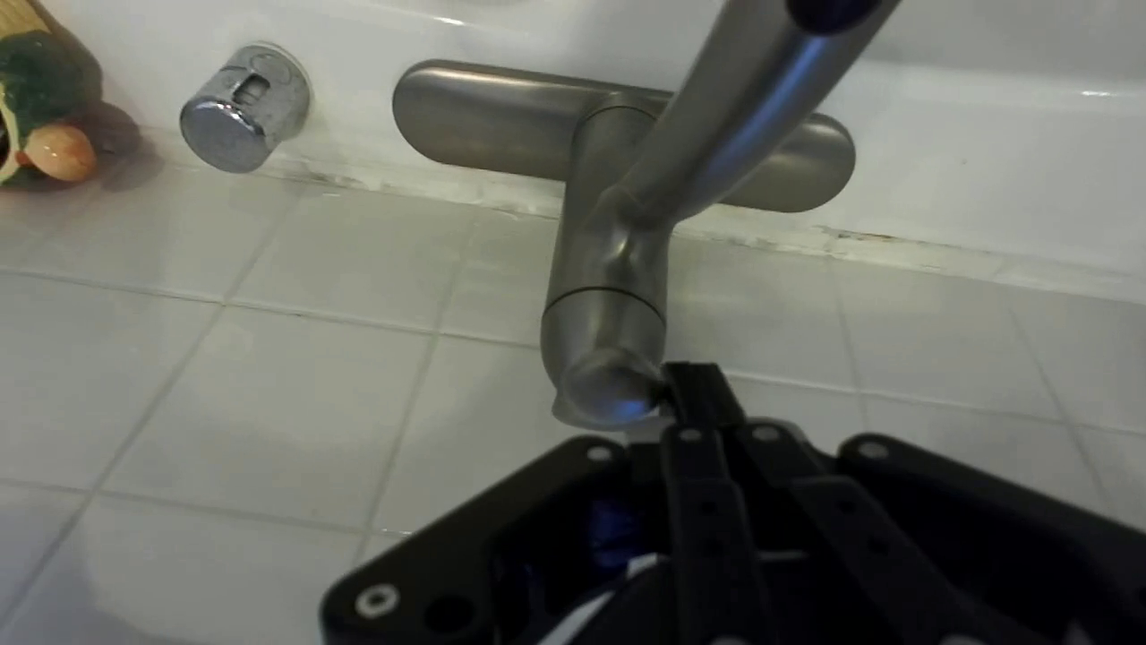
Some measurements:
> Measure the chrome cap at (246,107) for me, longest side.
3.0 inches.
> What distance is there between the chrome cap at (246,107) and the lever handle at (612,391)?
9.4 inches.
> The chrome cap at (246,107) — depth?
12.9 inches.
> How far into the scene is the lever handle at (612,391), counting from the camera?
9.3 inches.
